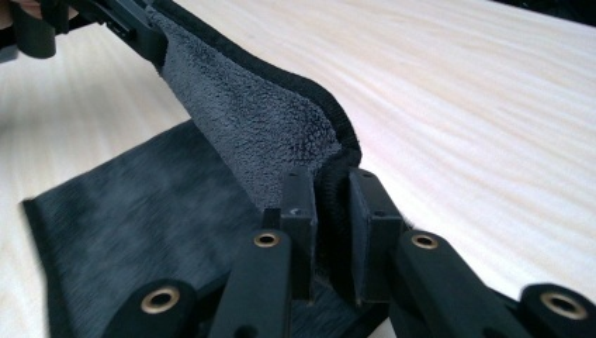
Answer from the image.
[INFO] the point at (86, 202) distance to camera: 22 centimeters.
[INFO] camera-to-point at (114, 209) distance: 21 centimeters.
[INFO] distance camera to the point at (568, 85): 25 centimeters.
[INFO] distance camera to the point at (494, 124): 23 centimeters.
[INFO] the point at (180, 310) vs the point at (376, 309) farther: The point at (376, 309).
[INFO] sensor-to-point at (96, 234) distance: 20 centimeters.
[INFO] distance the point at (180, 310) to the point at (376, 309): 12 centimeters.
